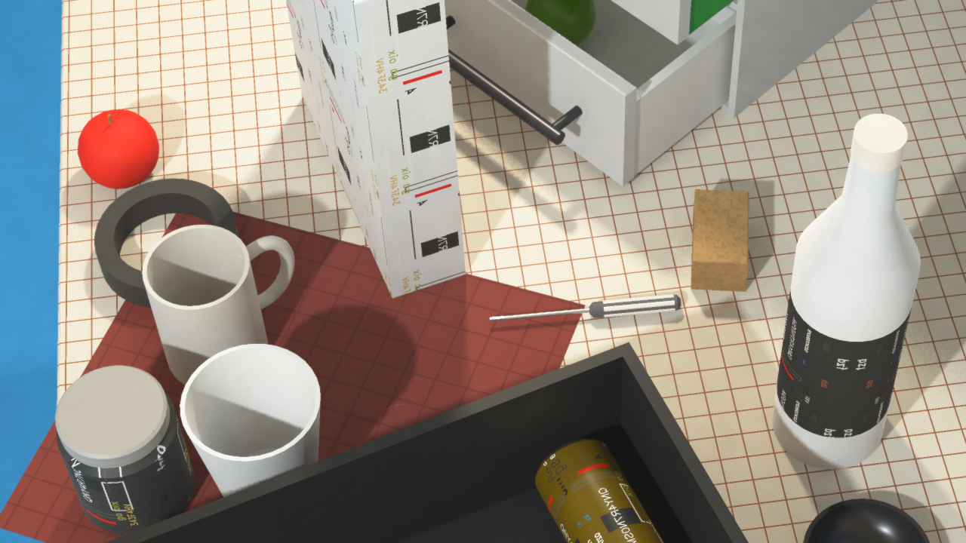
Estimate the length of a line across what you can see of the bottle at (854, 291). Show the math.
Physical size ≈ 7.4 cm
Opposite edges: (791, 282), (913, 300)
Size in the image = sqrt((913 - 791)^2 + (300 - 282)^2) = 123 px
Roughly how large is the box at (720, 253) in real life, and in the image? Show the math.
Physical size ≈ 7.4 cm
Opposite edges: (719, 290), (722, 191)
Size in the image = sqrt((722 - 719)^2 + (290 - 191)^2) = 99 px
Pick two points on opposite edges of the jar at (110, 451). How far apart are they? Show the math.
Physical size ≈ 7.6 cm
Opposite edges: (67, 468), (179, 425)
Size in the image = sqrt((179 - 67)^2 + (468 - 425)^2) = 120 px
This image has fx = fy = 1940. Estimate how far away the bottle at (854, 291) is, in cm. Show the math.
Distance = focal length * physical size / size in the image = 1940 * 7.4 / 123 = 116.7 cm
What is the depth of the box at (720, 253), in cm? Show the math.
Distance = focal length * physical size / size in the image = 1940 * 7.4 / 99 = 145.0 cm
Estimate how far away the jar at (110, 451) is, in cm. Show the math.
Distance = focal length * physical size / size in the image = 1940 * 7.6 / 120 = 122.9 cm
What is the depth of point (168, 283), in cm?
136.6
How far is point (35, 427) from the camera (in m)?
2.226
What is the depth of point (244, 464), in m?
1.221
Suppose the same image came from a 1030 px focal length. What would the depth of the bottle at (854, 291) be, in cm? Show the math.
Distance = focal length * physical size / size in the image = 1030 * 7.4 / 123 = 62.0 cm
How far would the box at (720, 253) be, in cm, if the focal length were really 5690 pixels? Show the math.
Distance = focal length * physical size / size in the image = 5690 * 7.4 / 99 = 425.3 cm
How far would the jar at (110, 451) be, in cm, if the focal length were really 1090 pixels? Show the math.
Distance = focal length * physical size / size in the image = 1090 * 7.6 / 120 = 69.0 cm
